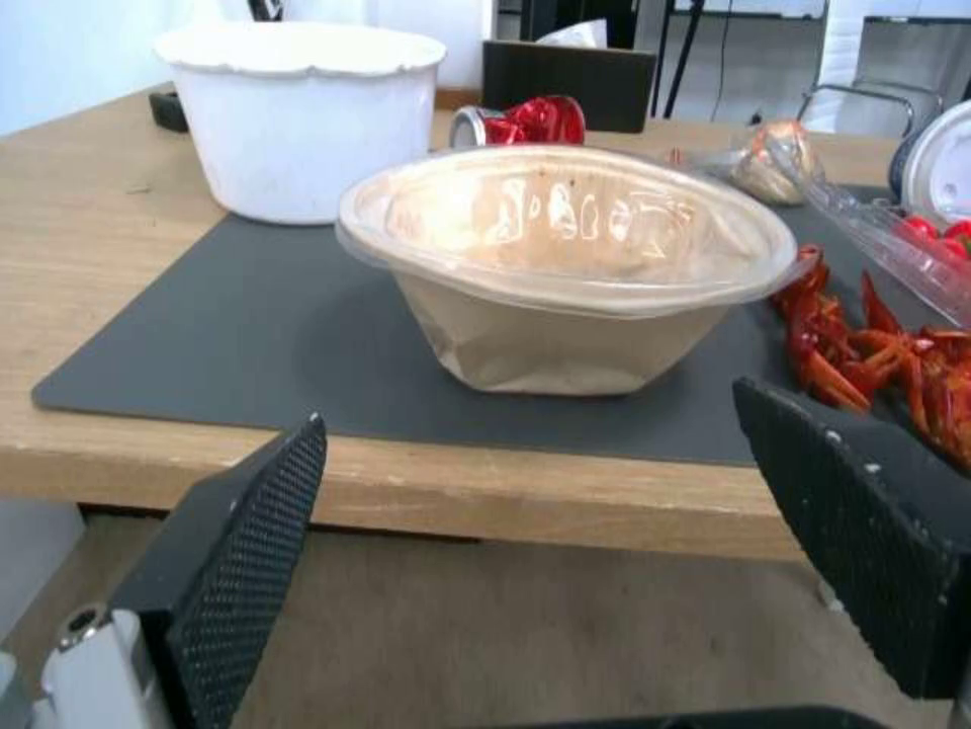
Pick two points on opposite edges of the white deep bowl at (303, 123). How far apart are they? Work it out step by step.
Physical size: about 18.5 cm
Opposite edges: (188, 123), (431, 123)
Apparent size = 431 - 188 = 243 px
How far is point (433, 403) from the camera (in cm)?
24.6
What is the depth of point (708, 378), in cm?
27.0
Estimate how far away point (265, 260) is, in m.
0.345
